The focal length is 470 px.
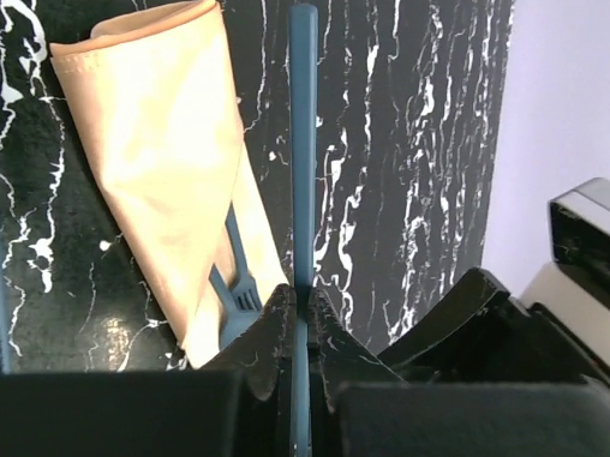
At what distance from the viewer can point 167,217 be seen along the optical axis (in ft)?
0.822

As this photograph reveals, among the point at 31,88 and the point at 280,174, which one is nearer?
the point at 31,88

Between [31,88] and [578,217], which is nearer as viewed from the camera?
[578,217]

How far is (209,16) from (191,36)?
15 millimetres

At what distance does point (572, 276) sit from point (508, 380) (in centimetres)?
5.2

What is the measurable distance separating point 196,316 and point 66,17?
16.7cm

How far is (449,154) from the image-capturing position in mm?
586

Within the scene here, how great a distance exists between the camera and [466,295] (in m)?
0.211

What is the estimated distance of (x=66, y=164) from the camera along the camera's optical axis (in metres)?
0.227

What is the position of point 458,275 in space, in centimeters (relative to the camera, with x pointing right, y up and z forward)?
(22.0, -6.7, 66.7)

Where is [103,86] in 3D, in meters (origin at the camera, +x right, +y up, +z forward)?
(-0.090, 0.063, 0.210)

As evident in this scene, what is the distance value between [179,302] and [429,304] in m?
0.408

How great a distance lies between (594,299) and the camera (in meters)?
0.186

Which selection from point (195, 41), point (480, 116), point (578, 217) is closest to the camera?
point (578, 217)

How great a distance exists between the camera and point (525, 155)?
0.738 meters

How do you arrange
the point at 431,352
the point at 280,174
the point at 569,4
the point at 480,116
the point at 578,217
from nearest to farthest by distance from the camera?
the point at 578,217, the point at 431,352, the point at 280,174, the point at 480,116, the point at 569,4

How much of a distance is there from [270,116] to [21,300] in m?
0.193

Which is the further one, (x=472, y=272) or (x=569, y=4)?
(x=569, y=4)

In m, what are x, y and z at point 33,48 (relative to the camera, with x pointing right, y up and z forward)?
(-0.121, 0.080, 0.209)

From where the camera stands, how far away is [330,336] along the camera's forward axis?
100 millimetres

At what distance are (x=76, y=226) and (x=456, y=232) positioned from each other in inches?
20.42

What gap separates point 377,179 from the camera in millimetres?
456

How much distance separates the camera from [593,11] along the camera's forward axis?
0.686 meters
